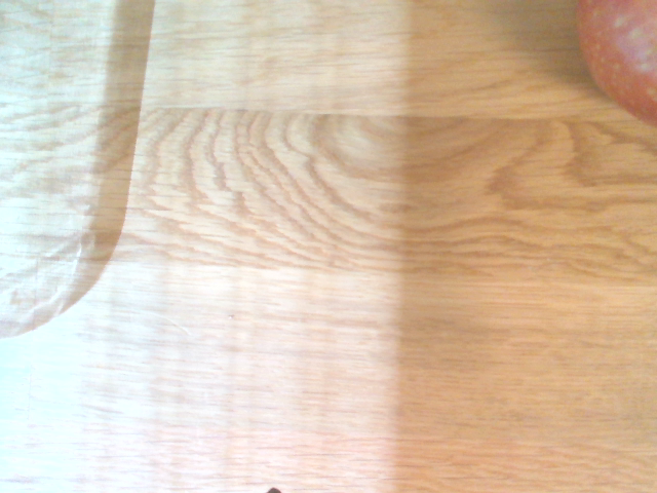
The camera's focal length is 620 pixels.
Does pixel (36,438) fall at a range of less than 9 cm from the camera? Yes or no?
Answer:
No.
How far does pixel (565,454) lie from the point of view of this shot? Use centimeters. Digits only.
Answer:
21.2
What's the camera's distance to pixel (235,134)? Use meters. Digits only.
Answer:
0.231
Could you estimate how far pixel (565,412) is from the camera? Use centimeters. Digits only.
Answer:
21.3
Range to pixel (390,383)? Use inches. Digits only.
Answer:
8.6
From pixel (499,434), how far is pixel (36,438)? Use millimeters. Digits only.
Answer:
167
